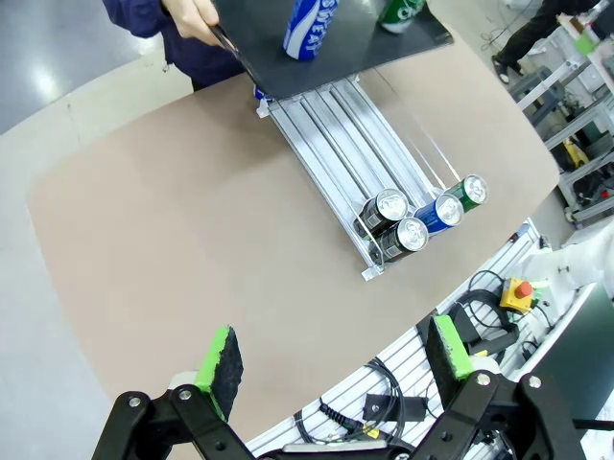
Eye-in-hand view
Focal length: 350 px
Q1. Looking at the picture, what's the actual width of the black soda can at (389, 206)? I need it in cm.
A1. 5.0

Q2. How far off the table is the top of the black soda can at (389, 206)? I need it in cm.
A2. 12.7

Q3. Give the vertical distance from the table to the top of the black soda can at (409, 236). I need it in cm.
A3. 12.7

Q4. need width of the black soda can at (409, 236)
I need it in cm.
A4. 4.8

